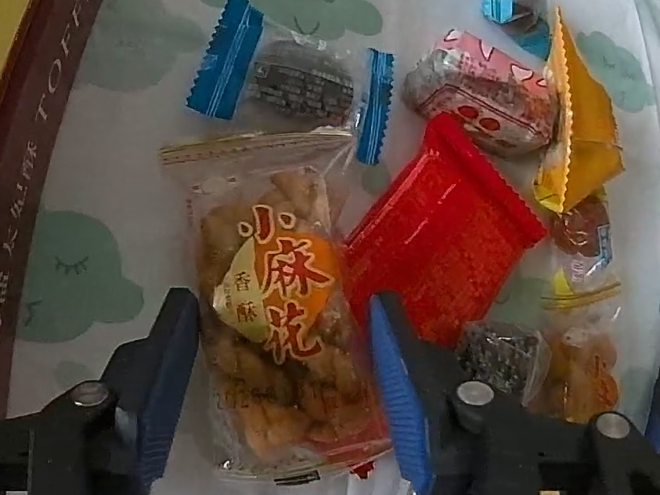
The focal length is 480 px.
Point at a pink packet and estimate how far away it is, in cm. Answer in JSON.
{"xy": [484, 86], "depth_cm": 14.4}
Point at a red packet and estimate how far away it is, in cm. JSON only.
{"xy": [437, 227], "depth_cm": 14.9}
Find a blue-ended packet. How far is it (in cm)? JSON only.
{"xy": [296, 78], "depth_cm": 14.4}
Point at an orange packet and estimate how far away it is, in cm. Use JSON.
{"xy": [582, 125], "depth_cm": 13.9}
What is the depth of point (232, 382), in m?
0.112
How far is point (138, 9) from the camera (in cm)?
15.4
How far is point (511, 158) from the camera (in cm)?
17.2
